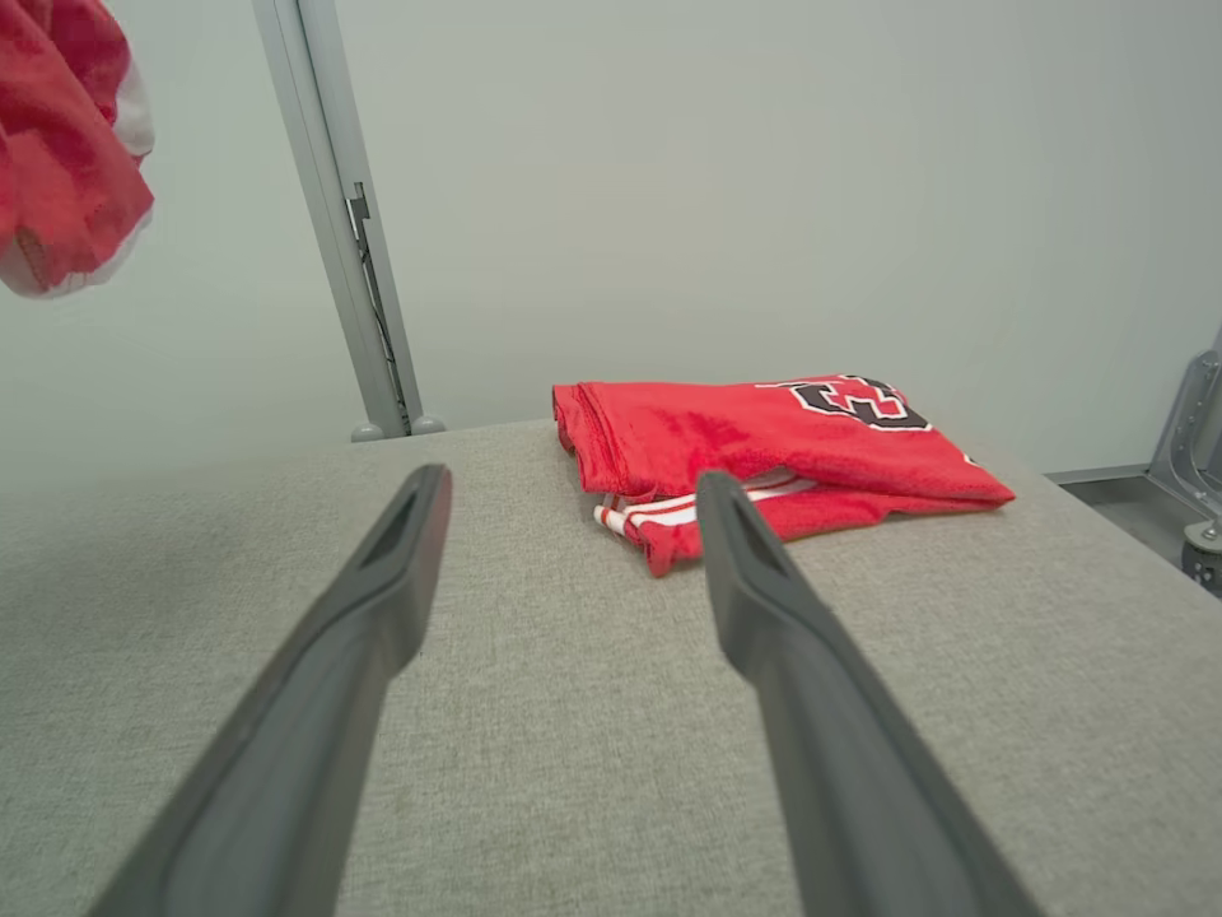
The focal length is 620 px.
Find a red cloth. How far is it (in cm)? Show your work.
Pixel: (840, 460)
Edges: (581, 479), (983, 469)
Span in the image = √((983 - 581)² + (479 - 469)²) = 402 px
Real span ≈ 20.6 cm
Depth = focal length · real span / span in the image = 620 · 20.6 / 402 = 31.8 cm
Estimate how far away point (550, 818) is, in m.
0.186
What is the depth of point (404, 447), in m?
0.424
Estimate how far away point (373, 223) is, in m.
0.615
